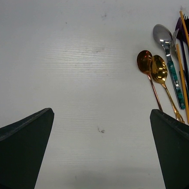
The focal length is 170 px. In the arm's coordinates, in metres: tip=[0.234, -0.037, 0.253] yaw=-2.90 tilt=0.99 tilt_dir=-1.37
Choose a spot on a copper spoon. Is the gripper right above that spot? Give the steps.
Copper spoon: pixel (144, 59)
Going straight down, the gripper lands at: (98, 111)
Error right in the image: about 0.099 m
Error up in the image: about 0.114 m
Image right, in the arm's axes = (cos(yaw), sin(yaw)) = (cos(-2.90), sin(-2.90)) = (-0.971, -0.239)
Image up, in the arm's axes = (-sin(yaw), cos(yaw)) = (0.239, -0.971)
Move = error right * image right + error up * image up = 0.099 * (-0.971, -0.239) + 0.114 * (0.239, -0.971) = (-0.069, -0.134) m
New position = tip + move = (0.234, -0.037) + (-0.069, -0.134) = (0.165, -0.171) m
Distance to move = sqrt((-0.069)^2 + (-0.134)^2) = 0.151 m
Lined up (within 0.02 m)? 0.151 >= 0.02, so no
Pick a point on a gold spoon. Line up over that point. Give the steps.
Gold spoon: pixel (159, 71)
Going straight down, the gripper lands at: (98, 111)
Error right in the image: about 0.130 m
Error up in the image: about 0.088 m
Image right, in the arm's axes = (cos(yaw), sin(yaw)) = (cos(-2.90), sin(-2.90)) = (-0.971, -0.239)
Image up, in the arm's axes = (-sin(yaw), cos(yaw)) = (0.239, -0.971)
Move = error right * image right + error up * image up = 0.130 * (-0.971, -0.239) + 0.088 * (0.239, -0.971) = (-0.105, -0.117) m
New position = tip + move = (0.234, -0.037) + (-0.105, -0.117) = (0.129, -0.154) m
Distance to move = sqrt((-0.105)^2 + (-0.117)^2) = 0.157 m
Lined up before moving (within 0.02 m)? 0.157 >= 0.02, so no
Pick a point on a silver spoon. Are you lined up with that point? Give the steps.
Silver spoon: pixel (161, 33)
Going straight down, the gripper lands at: (98, 111)
Error right in the image: about 0.146 m
Error up in the image: about 0.187 m
Image right, in the arm's axes = (cos(yaw), sin(yaw)) = (cos(-2.90), sin(-2.90)) = (-0.971, -0.239)
Image up, in the arm's axes = (-sin(yaw), cos(yaw)) = (0.239, -0.971)
Move = error right * image right + error up * image up = 0.146 * (-0.971, -0.239) + 0.187 * (0.239, -0.971) = (-0.097, -0.216) m
New position = tip + move = (0.234, -0.037) + (-0.097, -0.216) = (0.137, -0.253) m
Distance to move = sqrt((-0.097)^2 + (-0.216)^2) = 0.237 m
Lined up (within 0.02 m)? 0.237 >= 0.02, so no
